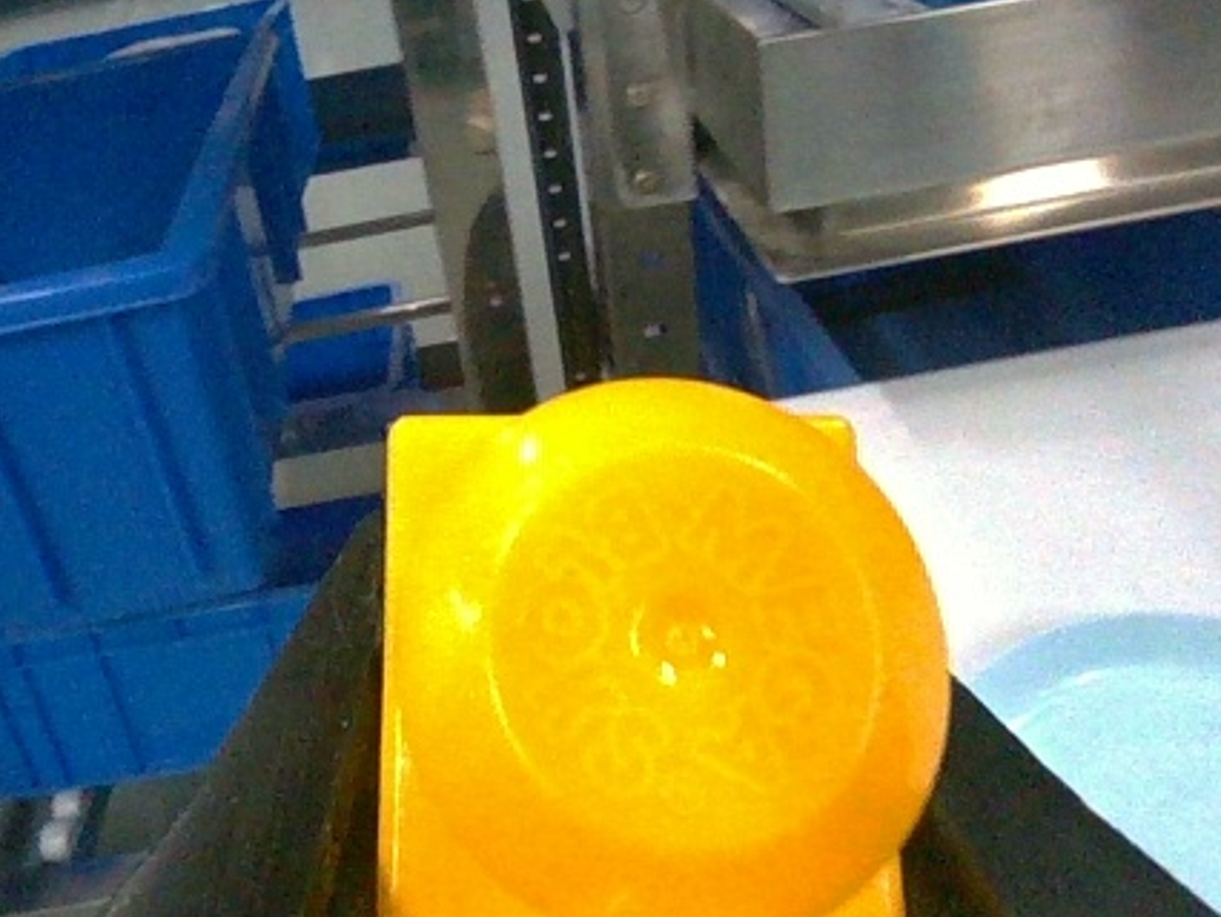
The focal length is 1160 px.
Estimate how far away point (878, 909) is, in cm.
7.0
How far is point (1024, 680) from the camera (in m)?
0.372
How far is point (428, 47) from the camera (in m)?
0.510
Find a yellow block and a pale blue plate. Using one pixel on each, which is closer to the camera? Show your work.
Yellow block: at (663, 729), depth ≈ 6.1 cm
Pale blue plate: at (1205, 735), depth ≈ 35.9 cm
Depths: 6.1 < 35.9
Answer: yellow block
